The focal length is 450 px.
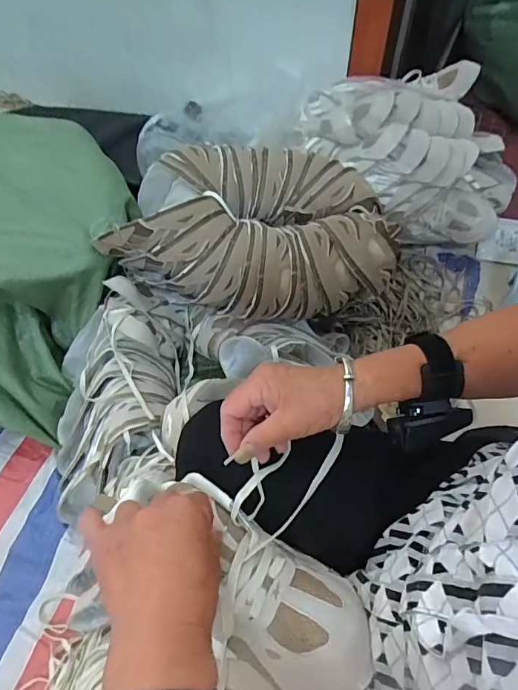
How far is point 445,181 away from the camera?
34.94 inches

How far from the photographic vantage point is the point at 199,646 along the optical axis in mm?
239

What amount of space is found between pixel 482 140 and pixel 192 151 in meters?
0.602

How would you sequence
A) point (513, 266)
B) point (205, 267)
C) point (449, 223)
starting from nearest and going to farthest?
point (205, 267)
point (449, 223)
point (513, 266)

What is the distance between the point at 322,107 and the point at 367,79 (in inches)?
4.22

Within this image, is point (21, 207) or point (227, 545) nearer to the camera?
point (227, 545)

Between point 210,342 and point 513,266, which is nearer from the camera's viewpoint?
point 210,342

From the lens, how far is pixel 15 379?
78.6 centimetres

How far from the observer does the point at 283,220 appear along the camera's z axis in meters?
0.821

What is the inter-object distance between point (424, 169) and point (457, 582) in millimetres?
798

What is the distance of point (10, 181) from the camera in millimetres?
826

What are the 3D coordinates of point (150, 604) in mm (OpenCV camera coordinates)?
(-61, 145, 251)

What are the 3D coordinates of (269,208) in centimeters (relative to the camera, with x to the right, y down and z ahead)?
(1.9, -24.1, 80.6)

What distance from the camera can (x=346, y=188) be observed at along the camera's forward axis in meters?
0.772

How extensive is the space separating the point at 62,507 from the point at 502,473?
711 millimetres

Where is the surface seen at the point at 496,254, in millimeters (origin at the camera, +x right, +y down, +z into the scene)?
(576, -218, 1100)

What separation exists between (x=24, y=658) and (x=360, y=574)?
23.07 inches

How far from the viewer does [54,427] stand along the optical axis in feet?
2.705

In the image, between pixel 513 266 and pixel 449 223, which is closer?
pixel 449 223

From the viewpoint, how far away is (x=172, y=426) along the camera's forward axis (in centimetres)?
68.2

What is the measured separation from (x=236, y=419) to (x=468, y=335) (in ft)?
0.661

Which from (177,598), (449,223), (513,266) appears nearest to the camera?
(177,598)

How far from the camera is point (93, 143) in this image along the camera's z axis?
0.892 meters
